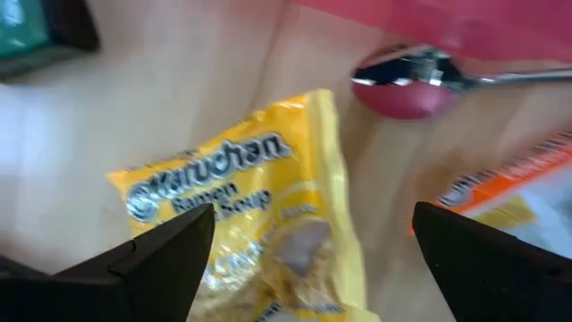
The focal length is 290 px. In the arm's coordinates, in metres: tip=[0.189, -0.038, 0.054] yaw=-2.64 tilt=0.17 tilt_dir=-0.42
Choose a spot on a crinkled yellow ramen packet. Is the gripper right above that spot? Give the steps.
Crinkled yellow ramen packet: at (271, 201)
Where the gripper would land: (316, 187)
Gap right in the image ≈ -0.024 m
Gap up in the image ≈ -0.008 m
Image right, in the arm's axes = (cos(yaw), sin(yaw)) = (cos(-2.64), sin(-2.64)) = (-0.877, -0.481)
Image up, in the arm's axes = (-sin(yaw), cos(yaw)) = (0.481, -0.877)
Move = gap right * image right + gap up * image up = -0.024 * (-0.877, -0.481) + (-0.008) * (0.481, -0.877) = (0.017, 0.019) m
Target = tip + move = (0.189, -0.038) + (0.017, 0.019) = (0.206, -0.019) m
Distance to move = sqrt(0.017^2 + 0.019^2) = 0.025 m
Lined up (within 0.02 m)? 0.025 >= 0.02, so no
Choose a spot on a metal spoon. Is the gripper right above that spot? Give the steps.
Metal spoon: at (409, 81)
Where the gripper would land: (316, 187)
Gap right in the image ≈ 0.043 m
Gap up in the image ≈ 0.051 m
Image right, in the arm's axes = (cos(yaw), sin(yaw)) = (cos(-2.64), sin(-2.64)) = (-0.877, -0.481)
Image up, in the arm's axes = (-sin(yaw), cos(yaw)) = (0.481, -0.877)
Move = gap right * image right + gap up * image up = 0.043 * (-0.877, -0.481) + 0.051 * (0.481, -0.877) = (-0.013, -0.065) m
Target = tip + move = (0.189, -0.038) + (-0.013, -0.065) = (0.176, -0.103) m
Distance to move = sqrt((-0.013)^2 + (-0.065)^2) = 0.066 m
Lined up (within 0.02 m)? 0.066 >= 0.02, so no
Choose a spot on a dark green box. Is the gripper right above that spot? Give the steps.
Dark green box: at (48, 34)
Where the gripper would land: (316, 187)
Gap right in the image ≈ -0.139 m
Gap up in the image ≈ 0.077 m
Image right, in the arm's axes = (cos(yaw), sin(yaw)) = (cos(-2.64), sin(-2.64)) = (-0.877, -0.481)
Image up, in the arm's axes = (-sin(yaw), cos(yaw)) = (0.481, -0.877)
Move = gap right * image right + gap up * image up = -0.139 * (-0.877, -0.481) + 0.077 * (0.481, -0.877) = (0.159, -0.001) m
Target = tip + move = (0.189, -0.038) + (0.159, -0.001) = (0.348, -0.039) m
Distance to move = sqrt(0.159^2 + (-0.001)^2) = 0.159 m
Lined up (within 0.02 m)? 0.159 >= 0.02, so no
